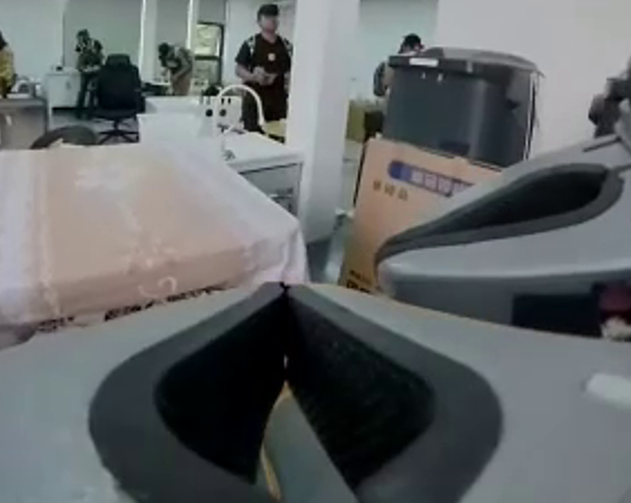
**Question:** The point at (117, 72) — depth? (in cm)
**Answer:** It's roughly 318.9 centimeters from the lens.

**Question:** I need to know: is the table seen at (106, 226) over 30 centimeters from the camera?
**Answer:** yes

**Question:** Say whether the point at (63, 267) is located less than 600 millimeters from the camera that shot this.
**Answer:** yes

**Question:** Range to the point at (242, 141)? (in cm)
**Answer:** Its depth is about 168.6 centimeters.

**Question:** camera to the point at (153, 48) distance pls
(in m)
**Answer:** The point at (153, 48) sits about 3.959 meters away.

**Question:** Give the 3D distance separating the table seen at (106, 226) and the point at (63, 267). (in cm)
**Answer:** It comes to 12.7 centimeters.

